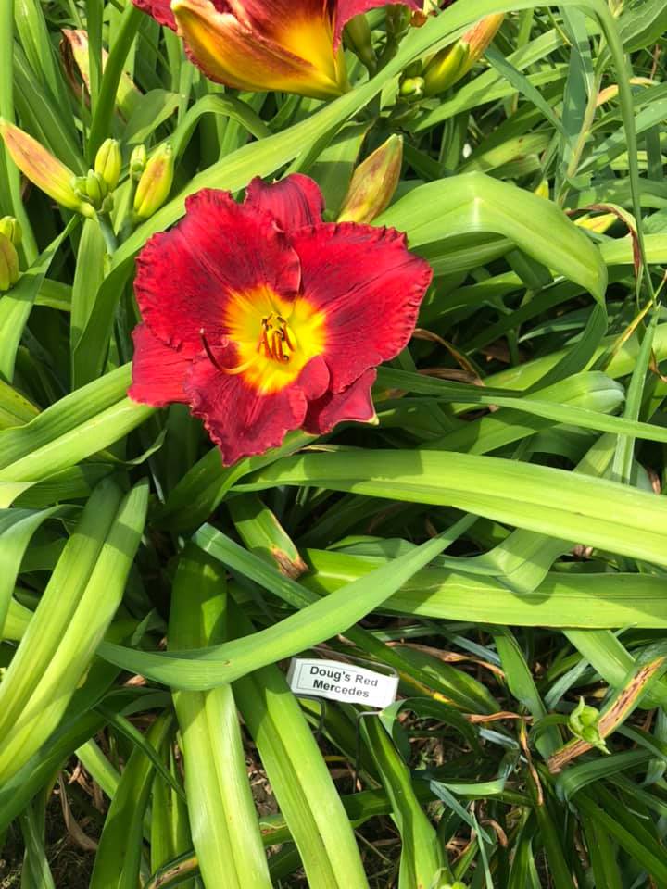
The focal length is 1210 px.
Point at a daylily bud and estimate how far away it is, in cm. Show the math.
Pixel: (373, 182)
Endpoints: (351, 221), (400, 137)
Apparent size = √((400 - 351)² + (221 - 137)²) = 97 px
Physical size ≈ 4.8 cm
Depth = focal length · physical size / apparent size = 1210 · 4.8 / 97 = 59.9 cm
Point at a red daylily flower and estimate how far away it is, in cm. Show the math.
Pixel: (270, 313)
Endpoints: (134, 355), (429, 269)
Apparent size = √((429 - 134)² + (355 - 269)²) = 307 px
Physical size ≈ 14.0 cm
Depth = focal length · physical size / apparent size = 1210 · 14.0 / 307 = 55.2 cm
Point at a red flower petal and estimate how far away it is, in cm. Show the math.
Pixel: (361, 293)
Endpoints: (348, 222), (372, 367)
Apparent size = √((372 - 348)² + (367 - 222)²) = 147 px
Physical size ≈ 6.6 cm
Depth = focal length · physical size / apparent size = 1210 · 6.6 / 147 = 54.3 cm
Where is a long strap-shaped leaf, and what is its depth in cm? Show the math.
Pixel: (283, 631)
Endpoints: (116, 664), (458, 533)
Apparent size = √((458 - 116)² + (664 - 533)²) = 366 px
Physical size ≈ 16.5 cm
Depth = focal length · physical size / apparent size = 1210 · 16.5 / 366 = 54.5 cm
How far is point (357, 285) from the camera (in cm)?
54.8
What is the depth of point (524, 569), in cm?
58.3
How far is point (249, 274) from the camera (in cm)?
56.1
